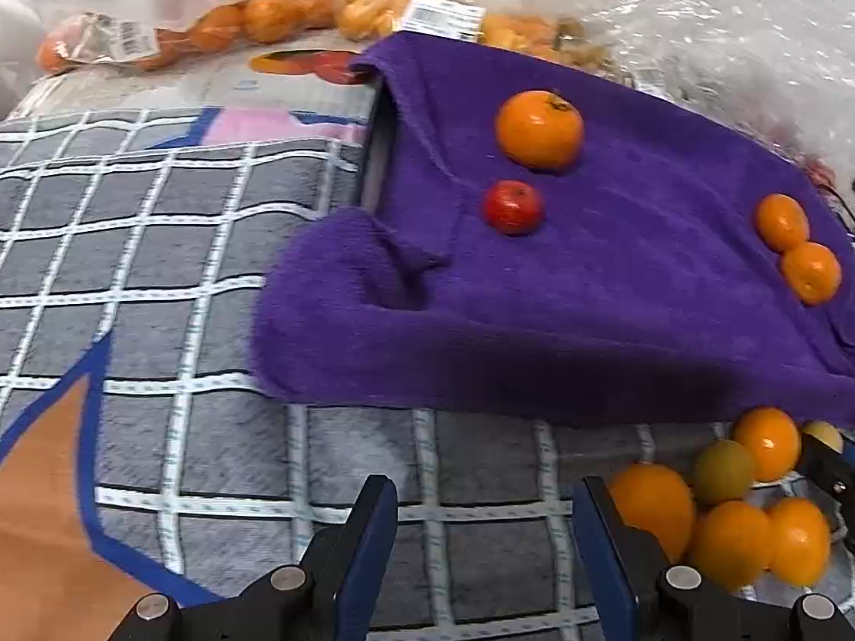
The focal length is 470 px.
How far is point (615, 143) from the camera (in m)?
0.268
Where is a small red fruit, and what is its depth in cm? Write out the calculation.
Pixel: (512, 203)
Edge pixels: (483, 207), (543, 207)
Apparent span = 543 − 483 = 60 px
Real span ≈ 2.5 cm
Depth = focal length × real span ÷ apparent span = 470 × 2.5 ÷ 60 = 19.6 cm
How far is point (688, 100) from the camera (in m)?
0.293
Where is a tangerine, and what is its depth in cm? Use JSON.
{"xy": [767, 432], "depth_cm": 16.8}
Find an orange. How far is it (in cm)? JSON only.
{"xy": [652, 498], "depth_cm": 13.9}
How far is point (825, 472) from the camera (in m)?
0.170
